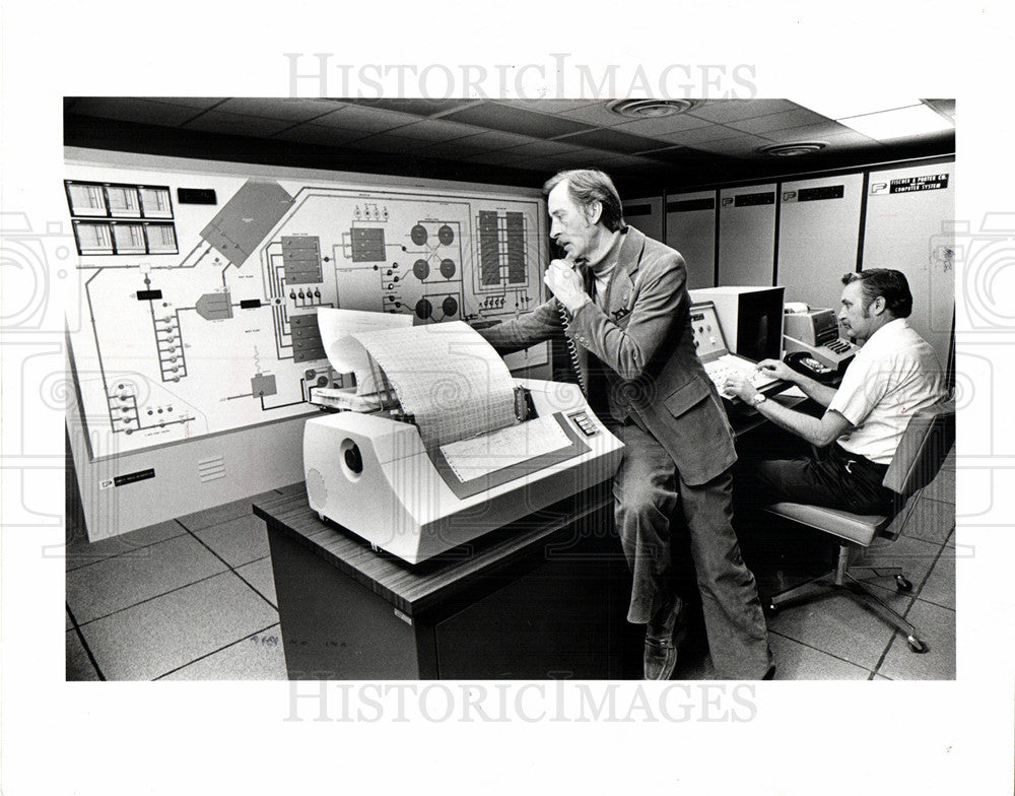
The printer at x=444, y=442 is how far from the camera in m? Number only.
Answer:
1.33
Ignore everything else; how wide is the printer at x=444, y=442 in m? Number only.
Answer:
0.62
